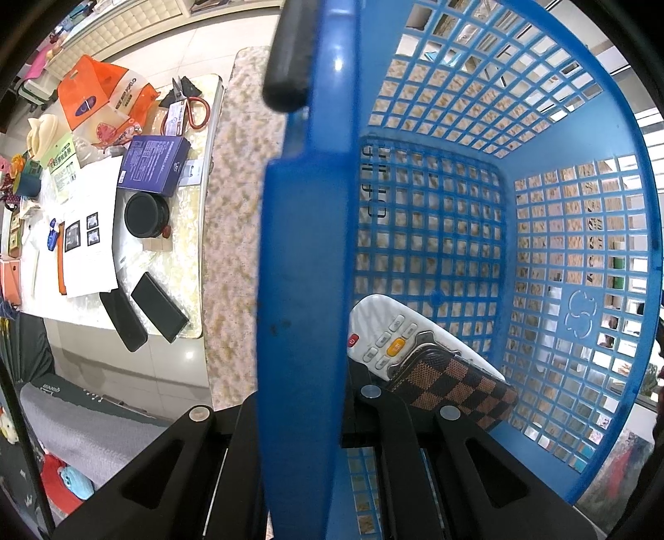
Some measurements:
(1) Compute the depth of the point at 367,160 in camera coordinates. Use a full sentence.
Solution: The depth of the point at 367,160 is 0.155 metres.
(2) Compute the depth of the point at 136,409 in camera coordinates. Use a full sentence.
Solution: The depth of the point at 136,409 is 0.947 metres.
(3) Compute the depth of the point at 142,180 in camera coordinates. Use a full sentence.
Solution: The depth of the point at 142,180 is 0.370 metres.
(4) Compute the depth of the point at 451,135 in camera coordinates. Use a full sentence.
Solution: The depth of the point at 451,135 is 0.147 metres.
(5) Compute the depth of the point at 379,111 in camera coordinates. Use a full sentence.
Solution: The depth of the point at 379,111 is 0.132 metres.
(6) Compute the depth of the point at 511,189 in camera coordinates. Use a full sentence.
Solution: The depth of the point at 511,189 is 0.158 metres.
